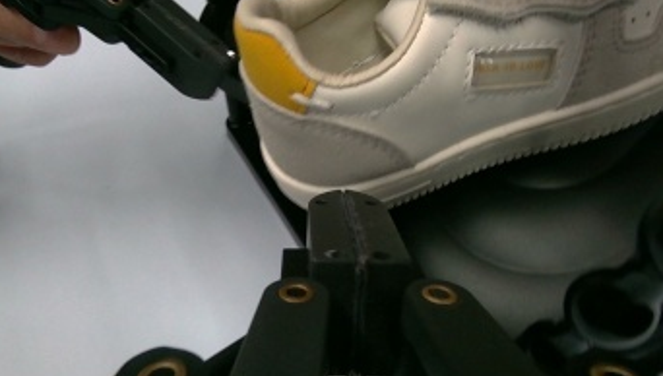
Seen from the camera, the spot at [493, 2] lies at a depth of 113 millimetres.
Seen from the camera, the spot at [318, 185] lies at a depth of 150 millimetres.
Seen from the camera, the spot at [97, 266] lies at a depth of 256 millimetres.
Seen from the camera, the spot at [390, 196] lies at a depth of 151 millimetres.
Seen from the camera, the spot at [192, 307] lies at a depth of 242 millimetres.
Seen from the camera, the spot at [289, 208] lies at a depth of 274 millimetres.
